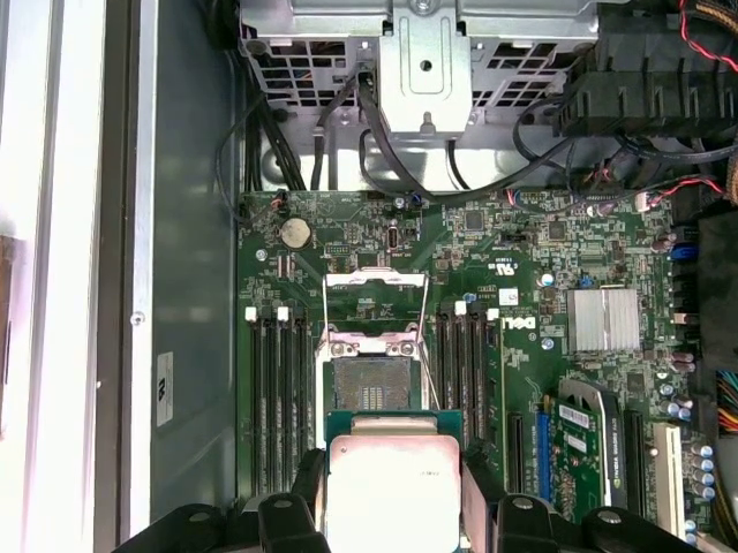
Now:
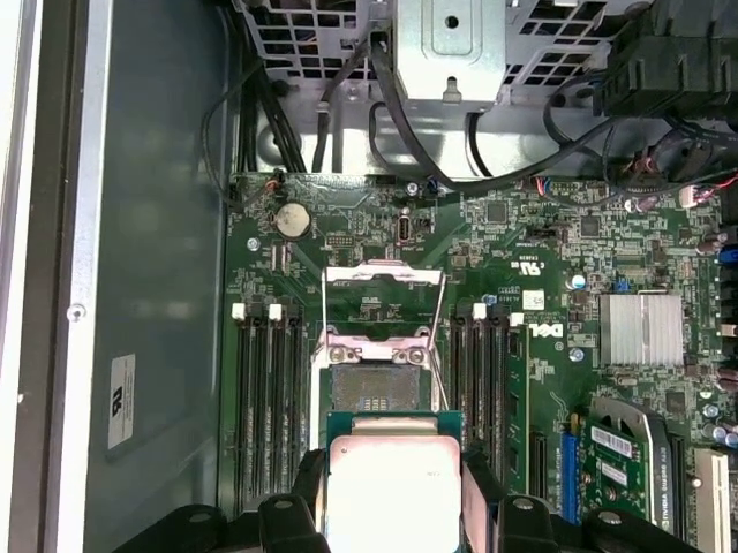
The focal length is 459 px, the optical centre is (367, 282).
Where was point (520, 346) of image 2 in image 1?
[496, 337]
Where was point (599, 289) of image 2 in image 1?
[566, 286]
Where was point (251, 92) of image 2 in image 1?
[255, 120]
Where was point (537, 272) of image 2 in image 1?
[512, 272]
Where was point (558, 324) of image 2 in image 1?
[531, 317]
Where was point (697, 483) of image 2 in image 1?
[654, 452]
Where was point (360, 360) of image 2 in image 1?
[358, 353]
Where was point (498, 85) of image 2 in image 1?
[467, 116]
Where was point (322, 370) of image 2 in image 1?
[325, 363]
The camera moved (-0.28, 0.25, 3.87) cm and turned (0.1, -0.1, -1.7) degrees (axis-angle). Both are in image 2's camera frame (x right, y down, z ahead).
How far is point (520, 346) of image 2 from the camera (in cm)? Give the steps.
In image 1: (496, 337)
Lens distortion: small
With the camera's turn undone = (496, 337) rotated by (-0.1, 0.1, 1.7) degrees = (495, 342)
Parallax in x = 495 - 520 = -25 px
Pixels from centre = 495 - 367 = 128 px
Depth = (focal length · move right - pixels from centre · move ahead) / parallax = (459 · (-0.28) - 128 · 3.87) / (-25) = (-128.52 - 495.36) / (-25) = -623.88 / (-25) = 25.0 cm
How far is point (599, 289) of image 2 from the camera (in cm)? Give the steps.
In image 1: (566, 286)
Lens distortion: small
With the camera's turn undone = (566, 286) rotated by (-0.1, 0.1, 1.7) degrees = (567, 293)
Parallax in x = 567 - 599 = -32 px
Pixels from centre = 567 - 367 = 200 px
Depth = (focal length · move right - pixels from centre · move ahead) / parallax = (459 · (-0.28) - 200 · 3.87) / (-32) = (-128.52 - 774) / (-32) = -902.52 / (-32) = 28.2 cm
